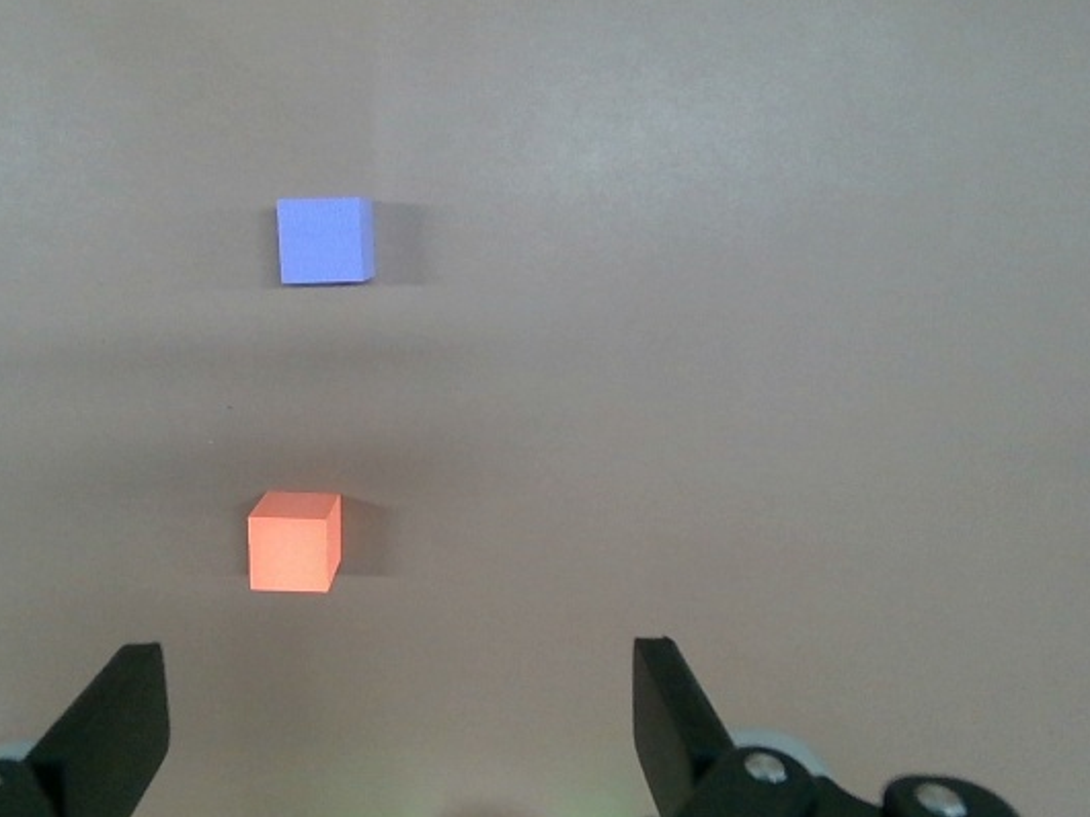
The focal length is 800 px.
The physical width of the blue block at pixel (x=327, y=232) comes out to 7 cm.
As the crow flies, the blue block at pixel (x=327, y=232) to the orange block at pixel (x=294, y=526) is 23 cm.
